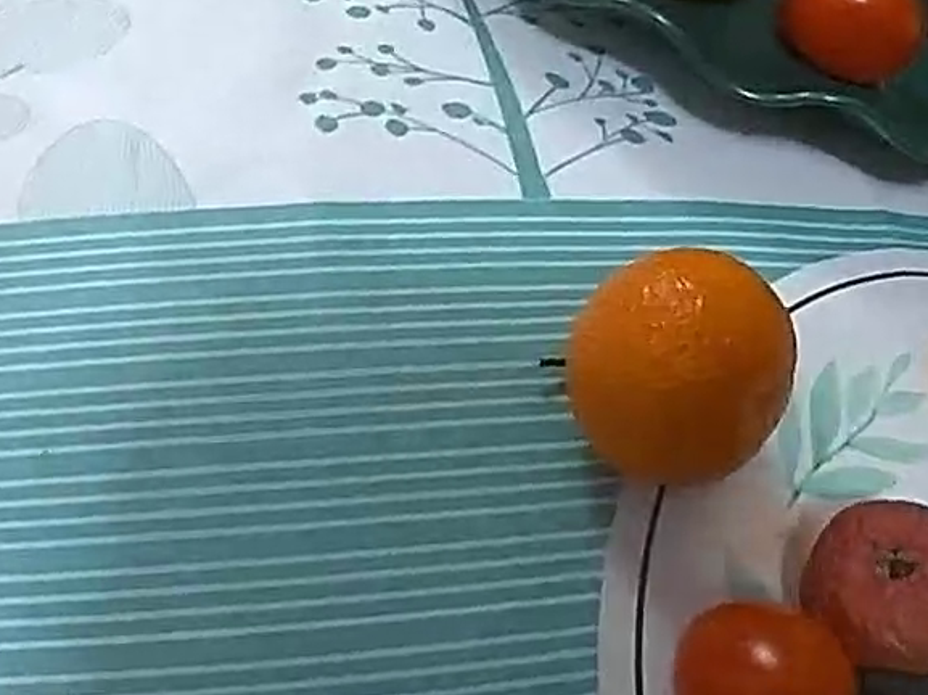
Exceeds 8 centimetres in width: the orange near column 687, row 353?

No

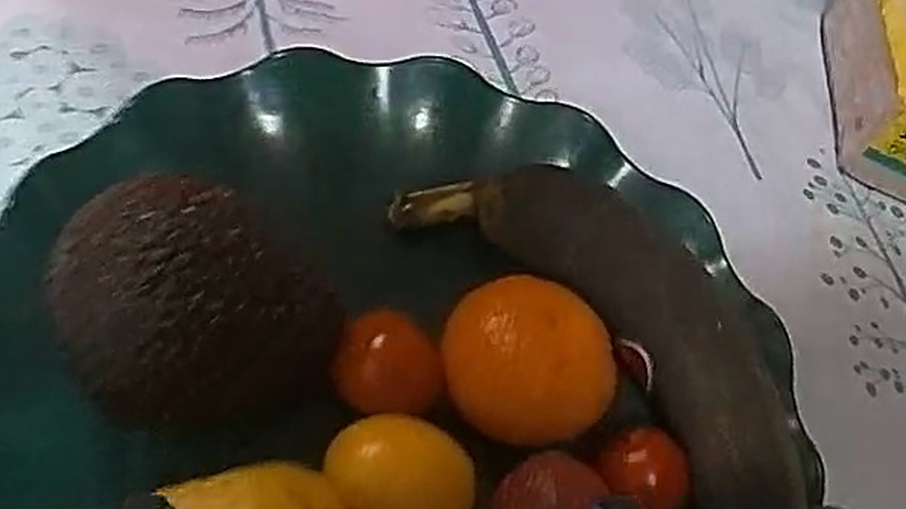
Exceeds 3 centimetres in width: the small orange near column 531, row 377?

Yes

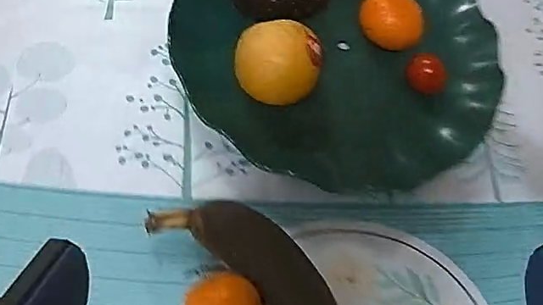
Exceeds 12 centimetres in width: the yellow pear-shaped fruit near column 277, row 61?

No

